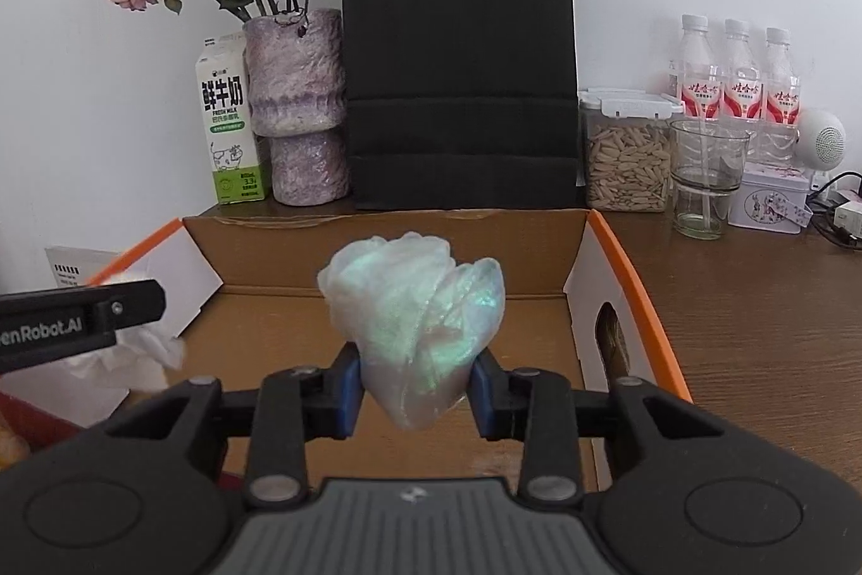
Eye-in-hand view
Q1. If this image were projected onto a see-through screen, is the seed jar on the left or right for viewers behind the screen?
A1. left

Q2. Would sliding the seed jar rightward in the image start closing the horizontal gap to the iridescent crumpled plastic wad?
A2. no

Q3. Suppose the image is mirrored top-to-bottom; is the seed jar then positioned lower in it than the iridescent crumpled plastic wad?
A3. yes

